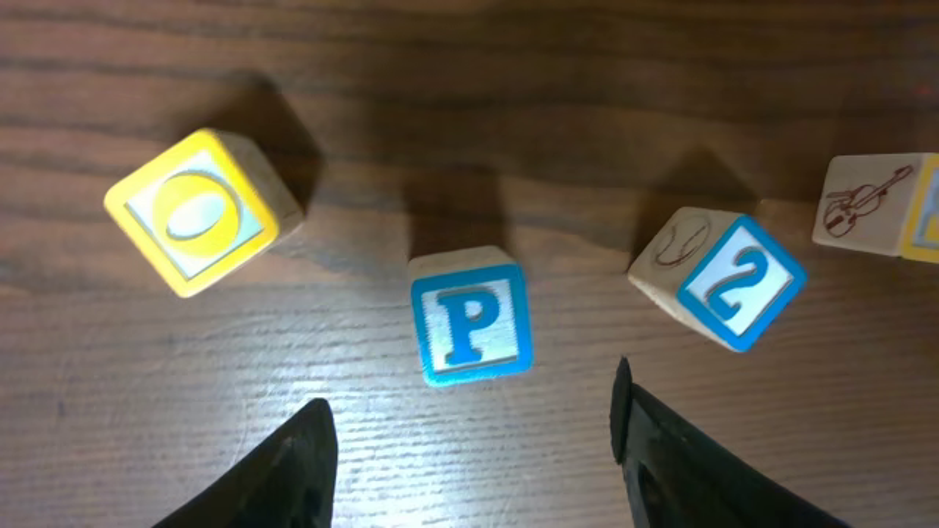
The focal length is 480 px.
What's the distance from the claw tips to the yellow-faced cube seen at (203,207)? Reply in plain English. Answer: It's 78mm.
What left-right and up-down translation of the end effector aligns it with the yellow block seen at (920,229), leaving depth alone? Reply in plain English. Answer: Move the gripper 129mm right and 24mm up.
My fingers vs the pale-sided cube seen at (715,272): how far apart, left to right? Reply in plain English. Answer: Roughly 68mm right.
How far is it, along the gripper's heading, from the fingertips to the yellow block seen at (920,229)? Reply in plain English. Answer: About 55mm along the axis.
